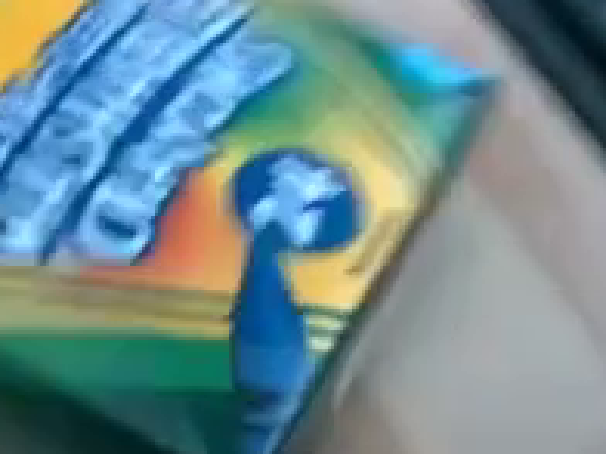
In camera coordinates, the point at x=493, y=248 has a depth of 16.4cm.
In camera coordinates, the point at x=78, y=427 has a depth of 11.1cm.
In camera coordinates, the point at x=561, y=125 has a depth of 18.2cm.
In camera coordinates, the point at x=570, y=239 has a depth of 16.7cm.
